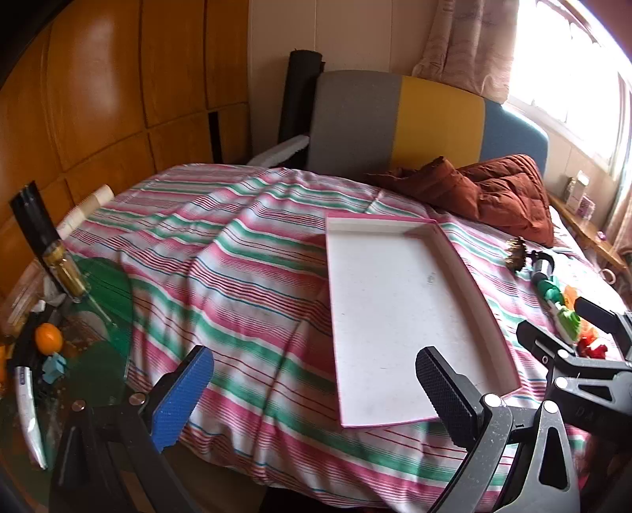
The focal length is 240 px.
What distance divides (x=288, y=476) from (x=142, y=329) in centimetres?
22.9

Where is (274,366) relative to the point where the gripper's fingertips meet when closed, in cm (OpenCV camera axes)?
(-3.7, 5.1, 8.6)

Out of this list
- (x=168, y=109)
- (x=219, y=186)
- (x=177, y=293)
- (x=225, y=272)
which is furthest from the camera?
(x=168, y=109)

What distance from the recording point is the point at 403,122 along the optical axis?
2.667 ft

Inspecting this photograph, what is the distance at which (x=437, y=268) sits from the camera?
1.055 ft

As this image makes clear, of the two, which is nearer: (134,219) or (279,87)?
(134,219)

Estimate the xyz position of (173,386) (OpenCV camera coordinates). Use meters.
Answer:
(-0.052, 0.041, 0.072)

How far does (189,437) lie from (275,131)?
149.3 centimetres

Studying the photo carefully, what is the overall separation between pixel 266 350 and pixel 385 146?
3.209ft

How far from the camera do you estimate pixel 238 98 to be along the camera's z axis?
1.07 meters

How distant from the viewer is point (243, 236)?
0.38 m

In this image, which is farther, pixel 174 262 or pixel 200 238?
pixel 200 238

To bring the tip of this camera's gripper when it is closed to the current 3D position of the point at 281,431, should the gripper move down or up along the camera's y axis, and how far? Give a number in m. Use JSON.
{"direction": "down", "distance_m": 0.095}

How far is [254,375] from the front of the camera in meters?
0.21

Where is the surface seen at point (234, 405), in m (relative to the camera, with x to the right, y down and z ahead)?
(-0.070, 0.115, 0.185)

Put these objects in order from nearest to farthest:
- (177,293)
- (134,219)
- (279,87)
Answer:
(177,293)
(134,219)
(279,87)

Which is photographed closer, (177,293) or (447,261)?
(177,293)

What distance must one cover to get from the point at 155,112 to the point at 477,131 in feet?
4.30

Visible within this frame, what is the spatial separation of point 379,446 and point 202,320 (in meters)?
0.22

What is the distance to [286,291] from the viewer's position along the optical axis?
0.963 ft

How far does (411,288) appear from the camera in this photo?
293 mm

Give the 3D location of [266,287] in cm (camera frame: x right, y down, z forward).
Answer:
(-5.9, 1.5, 29.7)

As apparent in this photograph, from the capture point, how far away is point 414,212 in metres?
0.45

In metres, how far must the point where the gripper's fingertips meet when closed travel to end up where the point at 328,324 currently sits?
0.12

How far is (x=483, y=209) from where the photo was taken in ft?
1.40

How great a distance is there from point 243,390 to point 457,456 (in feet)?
0.69

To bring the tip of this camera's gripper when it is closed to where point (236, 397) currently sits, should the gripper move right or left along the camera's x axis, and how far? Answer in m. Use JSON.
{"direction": "left", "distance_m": 0.070}
